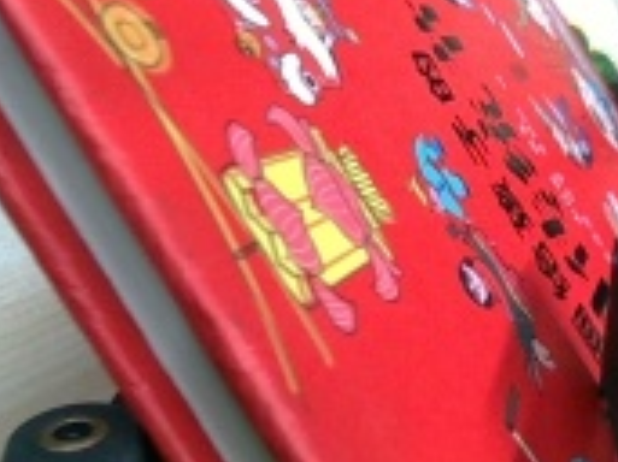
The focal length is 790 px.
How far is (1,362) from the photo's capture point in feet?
0.577

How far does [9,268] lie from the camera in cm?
18.4

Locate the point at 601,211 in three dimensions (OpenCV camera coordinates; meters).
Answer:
(0.071, -0.005, 0.185)

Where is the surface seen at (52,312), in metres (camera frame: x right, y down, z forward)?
(-0.058, 0.019, 0.184)

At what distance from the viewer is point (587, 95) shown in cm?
23.2

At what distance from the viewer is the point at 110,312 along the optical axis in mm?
64

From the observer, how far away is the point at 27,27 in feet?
0.204

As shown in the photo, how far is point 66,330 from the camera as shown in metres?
0.184

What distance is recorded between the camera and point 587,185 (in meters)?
0.186

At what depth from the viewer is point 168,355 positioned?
0.211ft

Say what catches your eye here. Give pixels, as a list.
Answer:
- red cover [341,193]
